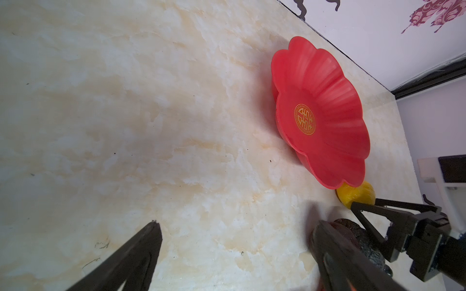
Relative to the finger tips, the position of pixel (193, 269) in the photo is lower.
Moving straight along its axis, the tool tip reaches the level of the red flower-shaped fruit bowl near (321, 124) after 25.1 centimetres.
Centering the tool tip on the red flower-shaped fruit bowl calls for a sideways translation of 17.8 centimetres to the right.
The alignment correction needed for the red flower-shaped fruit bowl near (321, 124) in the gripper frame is 17.8 centimetres to the right and 3.8 centimetres down.
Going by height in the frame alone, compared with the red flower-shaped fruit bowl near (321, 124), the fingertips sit lower.
